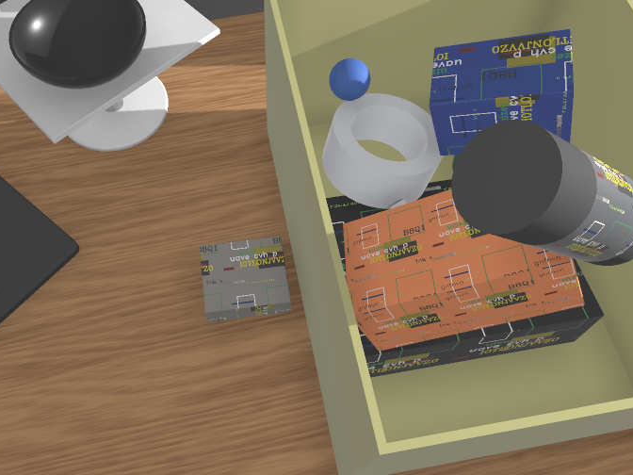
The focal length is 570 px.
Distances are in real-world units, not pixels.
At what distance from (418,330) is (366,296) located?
52 millimetres

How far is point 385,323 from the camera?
0.448m

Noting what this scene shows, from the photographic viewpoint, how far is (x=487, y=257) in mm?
415

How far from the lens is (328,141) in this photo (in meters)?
0.561

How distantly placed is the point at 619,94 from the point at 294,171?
29.6cm

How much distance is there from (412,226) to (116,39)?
359 millimetres

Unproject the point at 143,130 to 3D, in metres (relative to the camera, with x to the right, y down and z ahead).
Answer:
(-0.206, -0.127, 0.670)

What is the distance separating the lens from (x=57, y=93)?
0.543 meters

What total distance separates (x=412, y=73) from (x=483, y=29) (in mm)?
84

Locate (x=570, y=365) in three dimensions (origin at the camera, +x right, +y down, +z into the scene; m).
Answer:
(0.247, 0.125, 0.579)

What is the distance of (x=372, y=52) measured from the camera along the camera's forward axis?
60.6 cm

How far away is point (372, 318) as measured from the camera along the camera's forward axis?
0.441 m

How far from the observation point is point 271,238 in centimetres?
59.1

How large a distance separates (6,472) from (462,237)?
448mm

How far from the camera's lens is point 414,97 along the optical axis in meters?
0.689

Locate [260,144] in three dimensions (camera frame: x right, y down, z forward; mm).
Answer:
(-67, -111, 681)

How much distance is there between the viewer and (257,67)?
0.735 metres
